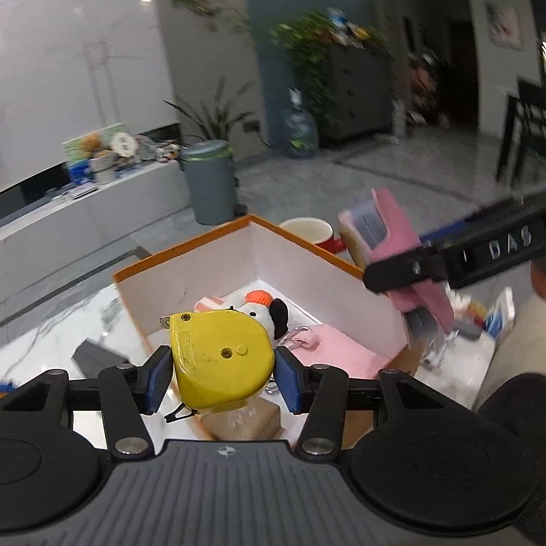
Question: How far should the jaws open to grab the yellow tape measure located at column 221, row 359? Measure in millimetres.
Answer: My estimate is 42 millimetres.

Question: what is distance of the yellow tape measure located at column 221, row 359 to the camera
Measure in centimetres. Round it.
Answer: It's roughly 13 centimetres from the lens.

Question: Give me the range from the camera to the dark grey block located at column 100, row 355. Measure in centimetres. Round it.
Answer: About 30 centimetres from the camera.

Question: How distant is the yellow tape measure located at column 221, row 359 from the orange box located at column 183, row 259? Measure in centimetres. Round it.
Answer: Around 26 centimetres.

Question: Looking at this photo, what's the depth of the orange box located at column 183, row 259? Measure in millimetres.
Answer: That's 380 millimetres.

